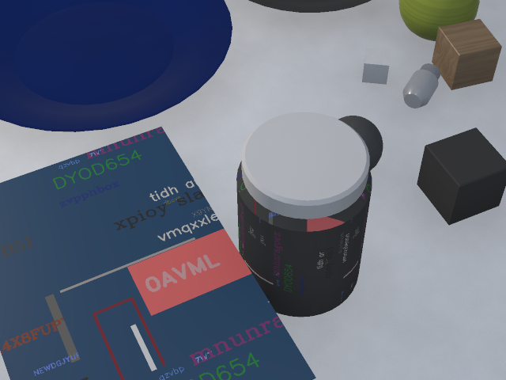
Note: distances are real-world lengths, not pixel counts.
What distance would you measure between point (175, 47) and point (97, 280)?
0.845 ft

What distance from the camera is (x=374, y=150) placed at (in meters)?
0.57

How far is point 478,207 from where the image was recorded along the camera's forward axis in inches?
22.17

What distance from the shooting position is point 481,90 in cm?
65.3

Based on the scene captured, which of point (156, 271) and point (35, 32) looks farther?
point (35, 32)

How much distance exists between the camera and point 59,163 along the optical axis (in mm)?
556

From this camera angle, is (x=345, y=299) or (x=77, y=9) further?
(x=77, y=9)

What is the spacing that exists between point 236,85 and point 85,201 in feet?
0.59

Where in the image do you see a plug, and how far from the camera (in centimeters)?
(421, 86), 62.5 centimeters

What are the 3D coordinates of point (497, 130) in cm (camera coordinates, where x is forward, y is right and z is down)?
(62.4, 18.4, -4.5)

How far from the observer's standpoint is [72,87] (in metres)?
0.65

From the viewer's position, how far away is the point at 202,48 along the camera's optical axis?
0.67 metres

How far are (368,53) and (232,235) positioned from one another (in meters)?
0.20

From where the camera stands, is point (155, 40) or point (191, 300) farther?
point (155, 40)

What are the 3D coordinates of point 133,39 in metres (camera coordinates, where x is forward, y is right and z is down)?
(0.691, -0.100, -0.125)

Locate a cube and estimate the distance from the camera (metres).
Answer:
(375, 66), 0.646 metres

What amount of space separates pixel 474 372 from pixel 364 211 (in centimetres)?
12.2

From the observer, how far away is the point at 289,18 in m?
0.71

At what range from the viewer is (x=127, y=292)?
488 millimetres
